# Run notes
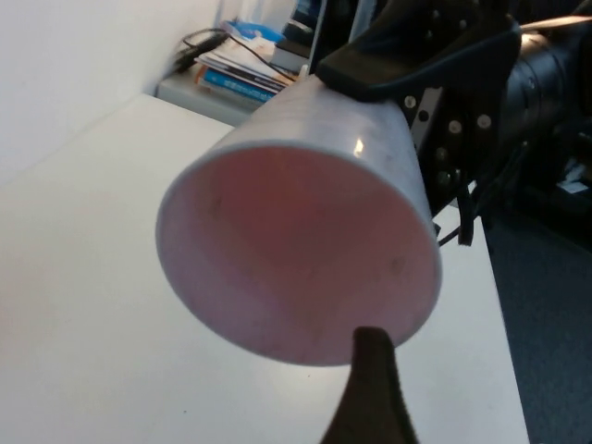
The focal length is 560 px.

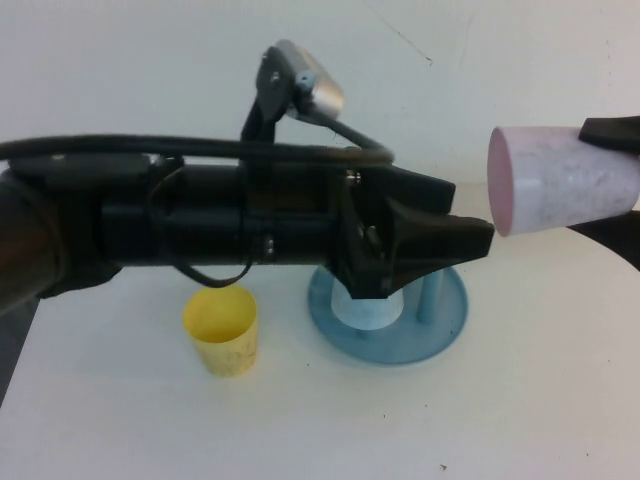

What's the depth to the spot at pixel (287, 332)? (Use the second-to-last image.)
approximately 178 mm
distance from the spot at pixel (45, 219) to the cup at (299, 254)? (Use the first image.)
approximately 520 mm
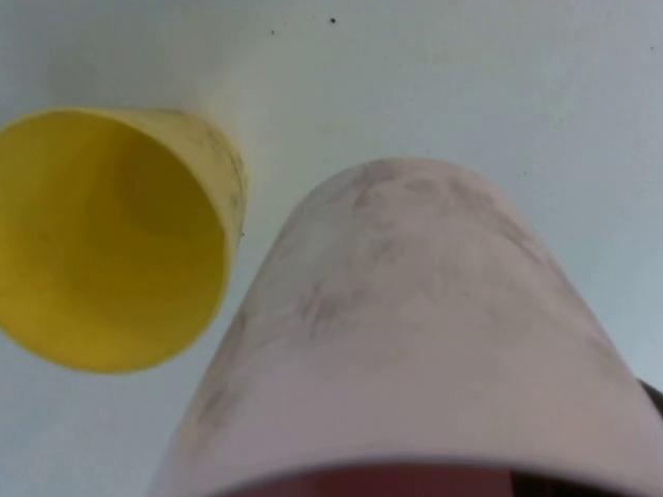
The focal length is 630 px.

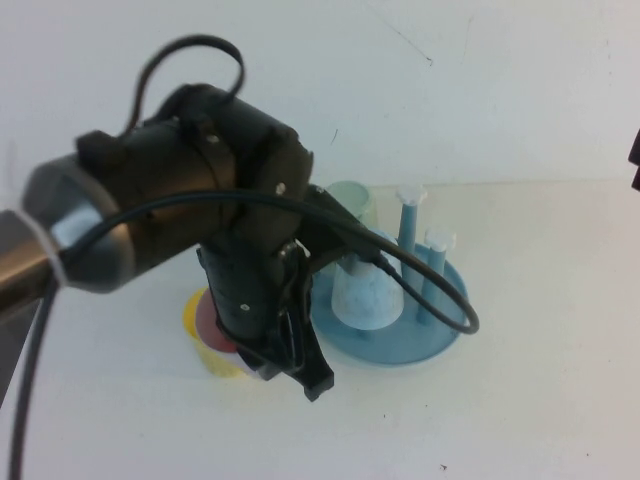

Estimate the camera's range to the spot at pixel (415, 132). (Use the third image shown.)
approximately 274 mm
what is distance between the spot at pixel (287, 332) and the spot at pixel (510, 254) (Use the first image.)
approximately 2575 mm
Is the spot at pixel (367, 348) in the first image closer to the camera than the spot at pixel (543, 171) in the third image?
yep
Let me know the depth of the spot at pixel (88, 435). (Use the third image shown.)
approximately 336 mm
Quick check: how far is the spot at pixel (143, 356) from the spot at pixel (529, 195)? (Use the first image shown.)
approximately 2694 mm
